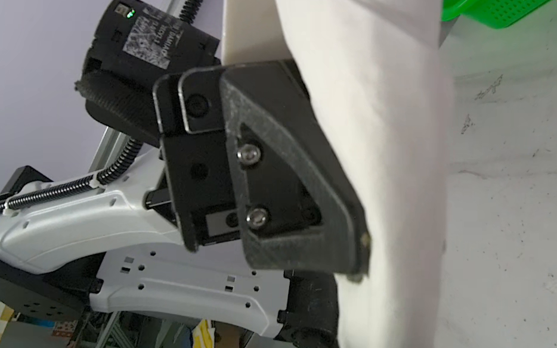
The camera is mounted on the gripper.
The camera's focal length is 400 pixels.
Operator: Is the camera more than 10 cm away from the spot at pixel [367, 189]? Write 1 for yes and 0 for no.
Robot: 0
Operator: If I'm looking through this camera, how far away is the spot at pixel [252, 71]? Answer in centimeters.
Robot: The spot at pixel [252, 71] sits about 13.1 cm away.
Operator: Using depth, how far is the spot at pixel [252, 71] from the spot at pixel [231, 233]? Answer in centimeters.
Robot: Close to 6.8 cm.
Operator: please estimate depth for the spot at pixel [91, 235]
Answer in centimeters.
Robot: 35.9 cm, roughly.
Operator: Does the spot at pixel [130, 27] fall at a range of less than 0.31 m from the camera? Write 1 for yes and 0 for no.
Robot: 1
